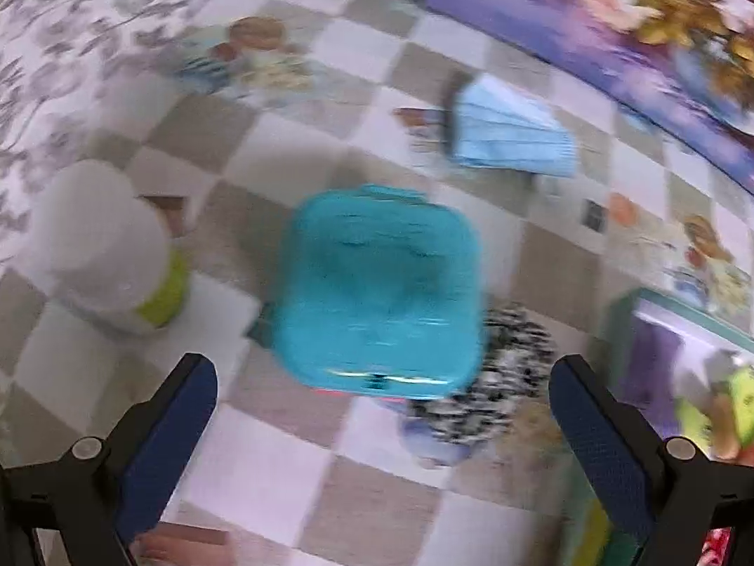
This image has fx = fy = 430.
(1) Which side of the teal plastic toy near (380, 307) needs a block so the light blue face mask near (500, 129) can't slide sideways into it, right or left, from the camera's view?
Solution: right
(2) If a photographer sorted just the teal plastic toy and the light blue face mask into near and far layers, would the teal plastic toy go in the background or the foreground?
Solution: the foreground
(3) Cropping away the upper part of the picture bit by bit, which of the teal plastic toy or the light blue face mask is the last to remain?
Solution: the teal plastic toy
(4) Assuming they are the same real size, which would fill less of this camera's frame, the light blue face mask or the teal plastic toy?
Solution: the light blue face mask
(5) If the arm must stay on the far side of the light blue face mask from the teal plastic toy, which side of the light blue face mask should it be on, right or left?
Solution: right
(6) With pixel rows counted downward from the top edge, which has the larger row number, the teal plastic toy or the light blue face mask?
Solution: the teal plastic toy
